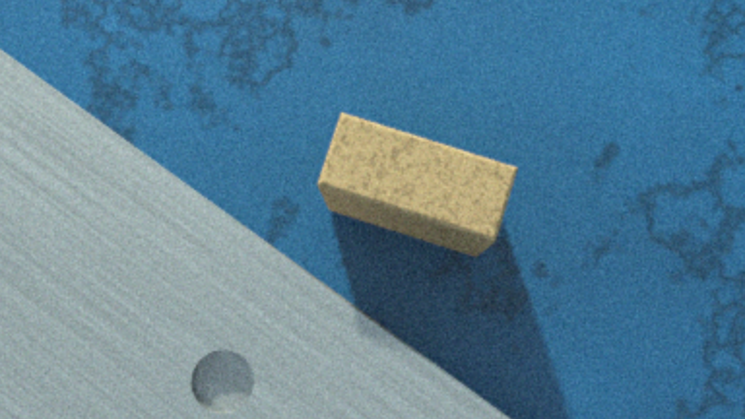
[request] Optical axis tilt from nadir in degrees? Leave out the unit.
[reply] 6
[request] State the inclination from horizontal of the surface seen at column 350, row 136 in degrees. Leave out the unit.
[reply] 0
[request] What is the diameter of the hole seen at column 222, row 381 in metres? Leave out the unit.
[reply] 0.015
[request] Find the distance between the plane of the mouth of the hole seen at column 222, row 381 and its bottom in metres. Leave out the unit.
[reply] 0.006
